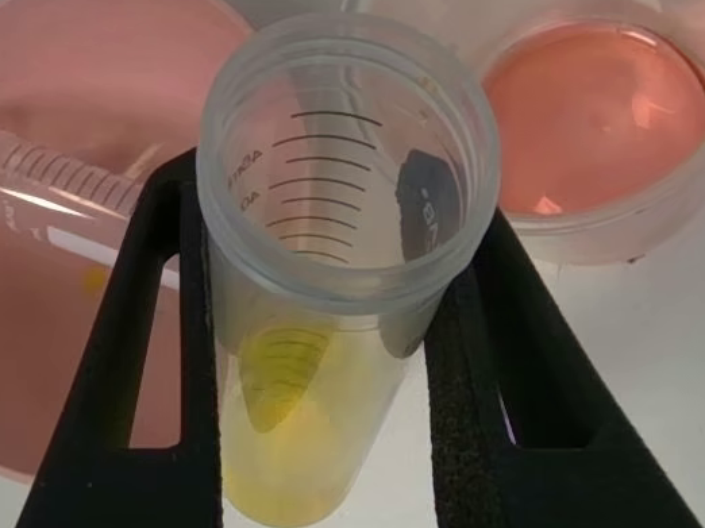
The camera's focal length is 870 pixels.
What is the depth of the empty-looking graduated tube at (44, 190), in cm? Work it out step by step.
True span ≈ 2.8 cm
Edge pixels: (27, 236), (58, 154)
Span in pixels = √((58 - 27)² + (236 - 154)²) = 88 px
Distance from the camera = focal length · true span / span in pixels = 870 · 2.8 / 88 = 27.7 cm
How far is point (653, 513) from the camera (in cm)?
7.0
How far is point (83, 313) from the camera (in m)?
0.31
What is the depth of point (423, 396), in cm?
27.5
